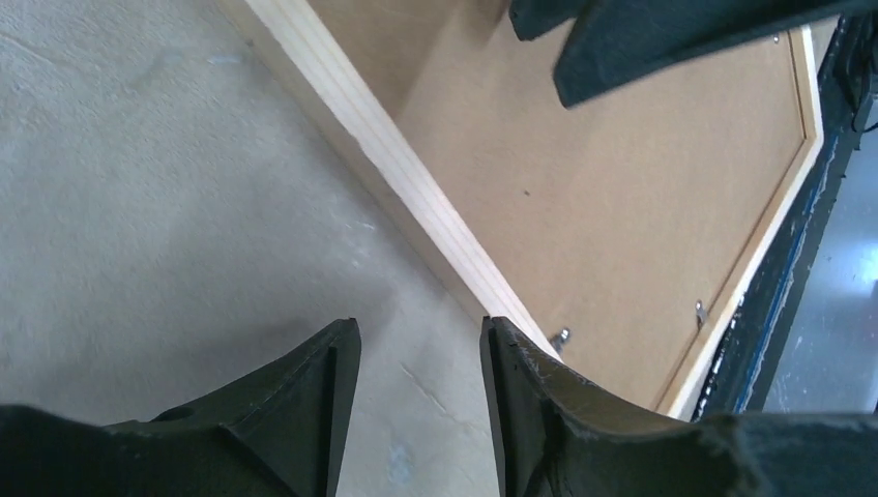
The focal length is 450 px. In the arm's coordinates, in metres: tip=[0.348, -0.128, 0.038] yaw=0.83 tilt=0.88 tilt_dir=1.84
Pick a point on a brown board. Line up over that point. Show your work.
Brown board: at (589, 216)
Going straight down, the gripper lands at: (390, 312)
Offset right in the image ≈ 0.115 m
Offset up in the image ≈ 0.035 m
Image right, in the arm's axes = (cos(yaw), sin(yaw)) = (cos(0.83), sin(0.83)) = (0.675, 0.738)
Image up, in the arm's axes = (-sin(yaw), cos(yaw)) = (-0.738, 0.675)
Move = offset right × image right + offset up × image up = 0.115 × (0.675, 0.738) + 0.035 × (-0.738, 0.675) = (0.052, 0.108) m
Goal = tip + move = (0.348, -0.128) + (0.052, 0.108) = (0.400, -0.020) m
Distance to move = √(0.052² + 0.108²) = 0.120 m
Already lined up (within 0.02 m)? 0.120 ≥ 0.02, so no
